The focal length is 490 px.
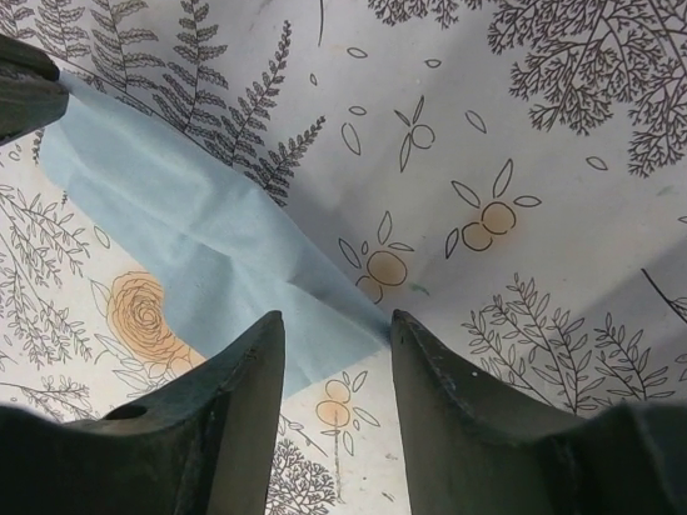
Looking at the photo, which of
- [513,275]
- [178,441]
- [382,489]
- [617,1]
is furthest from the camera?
[382,489]

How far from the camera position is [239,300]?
6.75 inches

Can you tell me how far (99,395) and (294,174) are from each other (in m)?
0.140

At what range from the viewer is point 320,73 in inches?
5.56

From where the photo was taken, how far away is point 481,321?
0.493ft

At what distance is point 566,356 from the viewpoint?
146mm

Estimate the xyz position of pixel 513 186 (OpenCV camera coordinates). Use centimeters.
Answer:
(4.7, -1.9, 13.5)

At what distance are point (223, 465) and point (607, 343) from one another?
0.380 ft

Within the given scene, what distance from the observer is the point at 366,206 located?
0.150 metres

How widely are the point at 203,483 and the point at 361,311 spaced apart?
96 mm

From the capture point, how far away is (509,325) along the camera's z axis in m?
0.148

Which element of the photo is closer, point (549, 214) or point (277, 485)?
point (549, 214)

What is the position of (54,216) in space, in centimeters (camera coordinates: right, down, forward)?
(-11.2, -1.6, 18.9)

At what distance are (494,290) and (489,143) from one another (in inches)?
1.70

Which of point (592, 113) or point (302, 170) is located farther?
point (302, 170)

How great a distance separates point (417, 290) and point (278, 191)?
5.4 centimetres

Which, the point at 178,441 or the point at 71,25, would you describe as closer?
the point at 178,441

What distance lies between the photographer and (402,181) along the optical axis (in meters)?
0.144

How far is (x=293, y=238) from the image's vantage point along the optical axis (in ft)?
0.502

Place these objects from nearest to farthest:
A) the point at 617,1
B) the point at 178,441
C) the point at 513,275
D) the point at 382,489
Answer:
the point at 178,441 < the point at 617,1 < the point at 513,275 < the point at 382,489

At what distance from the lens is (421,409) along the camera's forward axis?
3.77 inches

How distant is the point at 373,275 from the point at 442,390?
0.241 feet

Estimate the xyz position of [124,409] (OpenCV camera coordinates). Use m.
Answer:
(-0.035, 0.024, 0.078)
